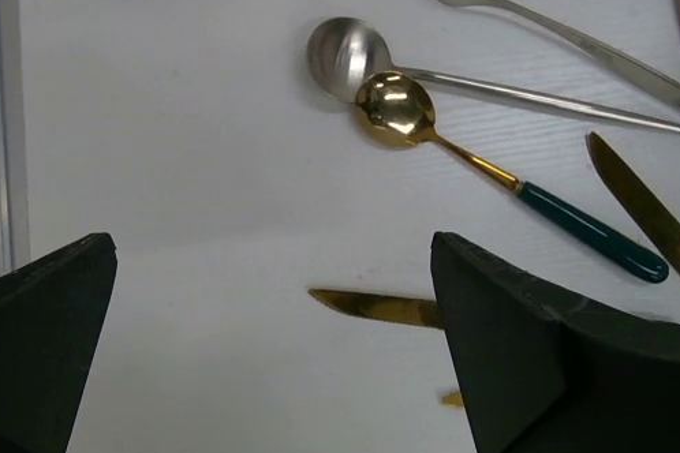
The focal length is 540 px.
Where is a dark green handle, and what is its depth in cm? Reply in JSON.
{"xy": [647, 266], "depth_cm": 27.4}
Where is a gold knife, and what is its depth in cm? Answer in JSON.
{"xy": [647, 212], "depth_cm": 28.1}
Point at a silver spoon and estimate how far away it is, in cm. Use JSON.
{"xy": [347, 52], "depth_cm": 29.1}
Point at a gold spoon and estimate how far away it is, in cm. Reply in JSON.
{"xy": [396, 113], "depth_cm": 28.5}
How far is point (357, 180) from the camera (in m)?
0.30
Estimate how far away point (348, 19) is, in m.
0.30
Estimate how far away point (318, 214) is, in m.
0.30
